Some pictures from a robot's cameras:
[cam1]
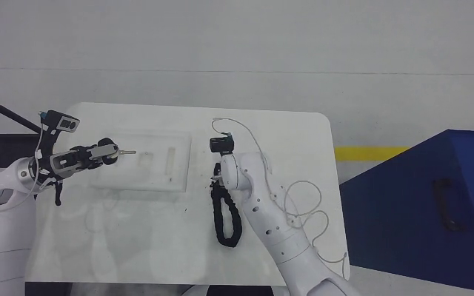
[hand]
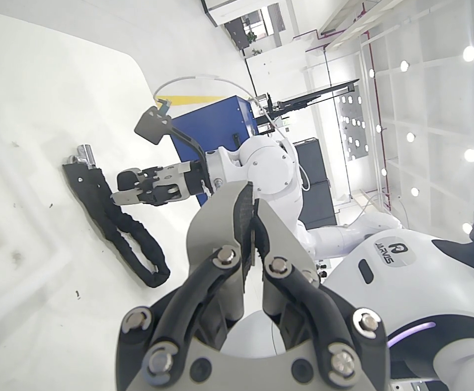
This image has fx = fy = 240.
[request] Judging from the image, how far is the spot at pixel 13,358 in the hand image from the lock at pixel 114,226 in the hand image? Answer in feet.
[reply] 0.7 feet or so.
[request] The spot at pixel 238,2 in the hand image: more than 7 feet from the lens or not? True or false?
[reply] True.
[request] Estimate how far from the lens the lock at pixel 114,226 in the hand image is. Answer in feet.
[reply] 1.3 feet or so.
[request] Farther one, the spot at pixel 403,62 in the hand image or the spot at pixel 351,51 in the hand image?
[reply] The spot at pixel 351,51 in the hand image, by depth.
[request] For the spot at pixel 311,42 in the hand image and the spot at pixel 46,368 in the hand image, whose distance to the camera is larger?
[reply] I think the spot at pixel 311,42 in the hand image.
